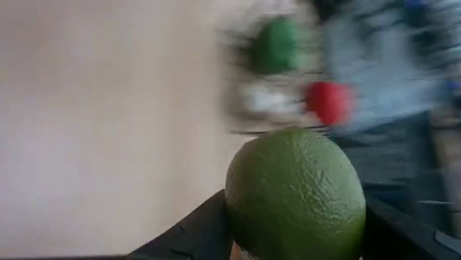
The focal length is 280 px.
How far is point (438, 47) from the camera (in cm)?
243.1
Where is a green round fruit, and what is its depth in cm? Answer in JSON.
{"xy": [294, 209], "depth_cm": 7.6}
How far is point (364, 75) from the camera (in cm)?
286.0
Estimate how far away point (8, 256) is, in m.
0.176
